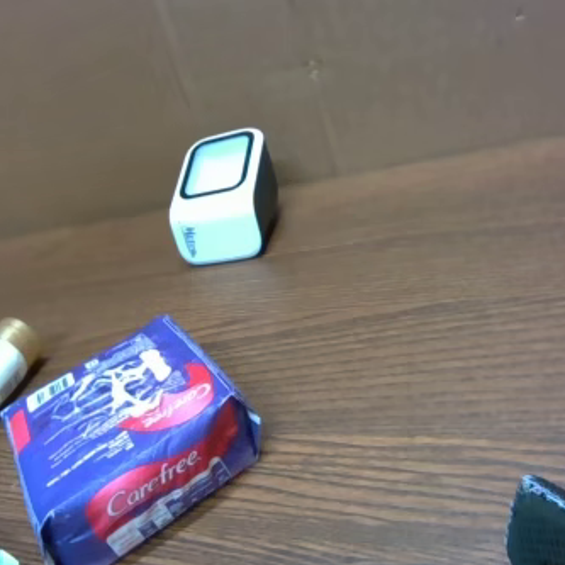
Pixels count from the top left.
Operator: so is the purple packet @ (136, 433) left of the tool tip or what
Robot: yes
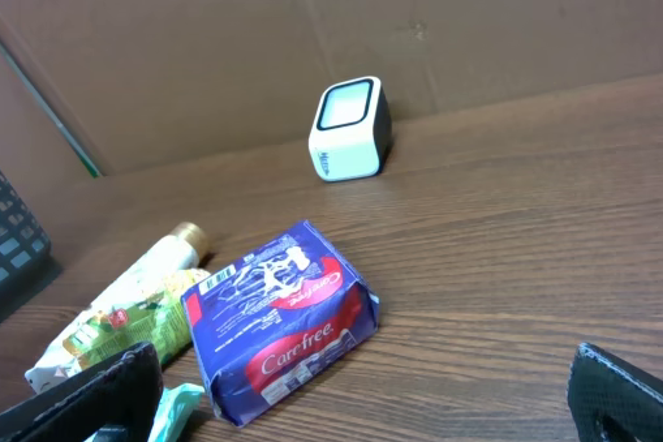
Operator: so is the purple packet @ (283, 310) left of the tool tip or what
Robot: yes
